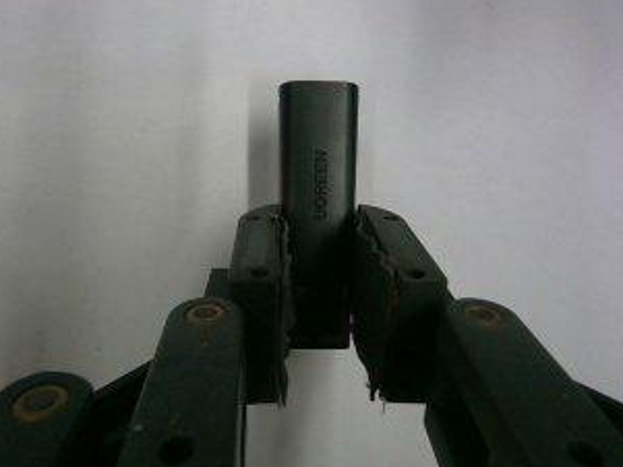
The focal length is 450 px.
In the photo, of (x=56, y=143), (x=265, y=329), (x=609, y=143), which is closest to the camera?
(x=265, y=329)

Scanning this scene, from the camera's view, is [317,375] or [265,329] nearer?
[265,329]

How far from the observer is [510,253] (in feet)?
0.431

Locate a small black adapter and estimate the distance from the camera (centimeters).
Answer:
[317, 178], 8.8 centimeters

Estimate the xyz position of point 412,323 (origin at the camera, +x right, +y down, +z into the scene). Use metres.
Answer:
(0.016, 0.015, 0.075)

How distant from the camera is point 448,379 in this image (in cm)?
6.9

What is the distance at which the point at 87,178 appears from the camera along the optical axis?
0.116 meters

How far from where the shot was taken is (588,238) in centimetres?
13.5

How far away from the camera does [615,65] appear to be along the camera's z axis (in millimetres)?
135

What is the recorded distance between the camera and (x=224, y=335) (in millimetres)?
64

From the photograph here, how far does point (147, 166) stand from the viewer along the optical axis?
0.118 meters

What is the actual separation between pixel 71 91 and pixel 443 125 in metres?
0.103

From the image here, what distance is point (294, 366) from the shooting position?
0.123 meters

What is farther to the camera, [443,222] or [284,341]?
[443,222]

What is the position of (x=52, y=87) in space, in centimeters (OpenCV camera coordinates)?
(-7.0, -3.9, 11.4)

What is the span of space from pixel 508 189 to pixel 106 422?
4.59 inches

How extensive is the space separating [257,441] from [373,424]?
32 millimetres

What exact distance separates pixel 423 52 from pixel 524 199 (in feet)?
0.166
